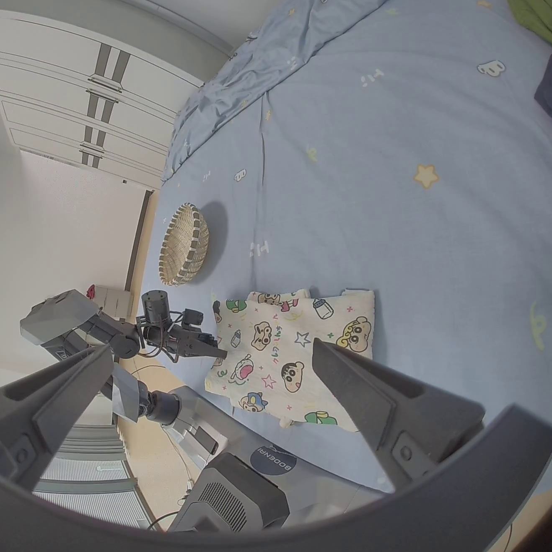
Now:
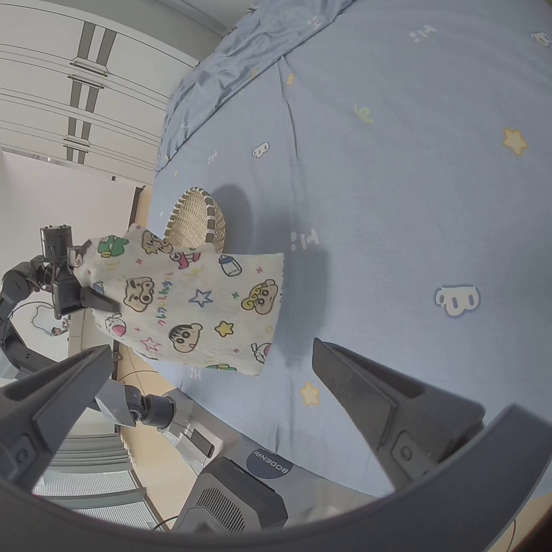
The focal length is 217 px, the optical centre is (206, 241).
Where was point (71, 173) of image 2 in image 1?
[86, 175]
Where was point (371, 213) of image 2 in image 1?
[303, 232]
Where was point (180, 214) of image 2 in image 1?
[177, 223]
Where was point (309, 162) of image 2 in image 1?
[270, 189]
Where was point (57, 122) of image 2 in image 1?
[74, 129]
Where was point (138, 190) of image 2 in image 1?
[148, 193]
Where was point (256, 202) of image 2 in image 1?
[232, 218]
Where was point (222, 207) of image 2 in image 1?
[207, 220]
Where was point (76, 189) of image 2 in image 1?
[89, 190]
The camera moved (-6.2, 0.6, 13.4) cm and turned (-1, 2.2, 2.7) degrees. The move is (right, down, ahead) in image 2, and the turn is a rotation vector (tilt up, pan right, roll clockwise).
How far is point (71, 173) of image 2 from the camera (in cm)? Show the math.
Same point in image 1: (86, 175)
Lens distortion: too large to triangulate
Depth ≈ 303.8 cm
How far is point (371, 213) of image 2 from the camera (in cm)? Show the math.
Same point in image 1: (303, 232)
Lens distortion: too large to triangulate
Depth ≈ 24.9 cm
